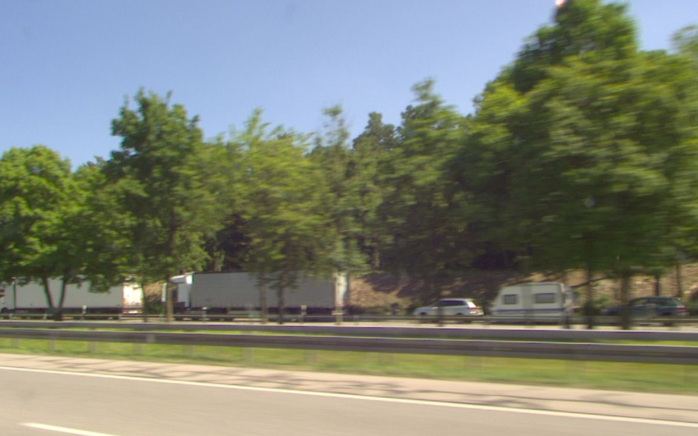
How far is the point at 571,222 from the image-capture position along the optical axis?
771 inches

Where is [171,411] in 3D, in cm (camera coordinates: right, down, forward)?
(-243, 254, 858)

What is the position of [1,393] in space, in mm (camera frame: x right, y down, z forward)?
(-5775, 2790, 10421)

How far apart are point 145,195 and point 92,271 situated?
554 inches

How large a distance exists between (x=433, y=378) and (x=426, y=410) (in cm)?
379

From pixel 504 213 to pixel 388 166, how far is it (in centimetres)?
628

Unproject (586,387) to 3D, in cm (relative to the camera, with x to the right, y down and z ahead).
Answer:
(410, 279, 1084)

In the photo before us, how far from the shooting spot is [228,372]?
13589 millimetres

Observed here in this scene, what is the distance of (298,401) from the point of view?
30.8 ft

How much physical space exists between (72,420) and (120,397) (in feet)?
6.42

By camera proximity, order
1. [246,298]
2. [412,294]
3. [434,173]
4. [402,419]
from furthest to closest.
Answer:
[412,294] > [246,298] > [434,173] > [402,419]

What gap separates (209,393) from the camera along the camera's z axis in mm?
10449

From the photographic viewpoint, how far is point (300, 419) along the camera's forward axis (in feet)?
26.1

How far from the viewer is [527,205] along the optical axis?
21127mm

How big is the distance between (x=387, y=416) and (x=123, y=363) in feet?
31.5

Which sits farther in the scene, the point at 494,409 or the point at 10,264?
the point at 10,264

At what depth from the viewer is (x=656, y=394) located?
10197 millimetres

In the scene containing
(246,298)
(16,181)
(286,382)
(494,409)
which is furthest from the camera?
(246,298)

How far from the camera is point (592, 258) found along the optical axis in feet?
65.8

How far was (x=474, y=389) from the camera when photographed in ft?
35.2

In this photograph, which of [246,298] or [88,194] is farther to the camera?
[246,298]

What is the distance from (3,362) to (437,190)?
17.5m

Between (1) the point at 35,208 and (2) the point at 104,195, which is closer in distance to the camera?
(2) the point at 104,195
